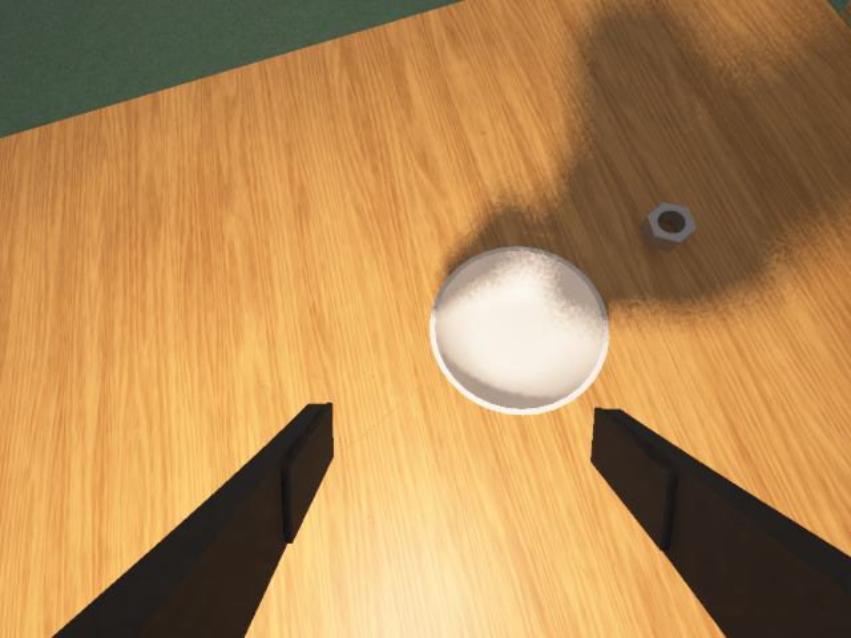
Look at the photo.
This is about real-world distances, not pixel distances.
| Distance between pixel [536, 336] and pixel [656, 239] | 4 in |
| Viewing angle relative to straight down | 19° |
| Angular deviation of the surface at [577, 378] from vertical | 29° |
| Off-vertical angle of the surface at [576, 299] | 33° |
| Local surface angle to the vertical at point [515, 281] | 45° |
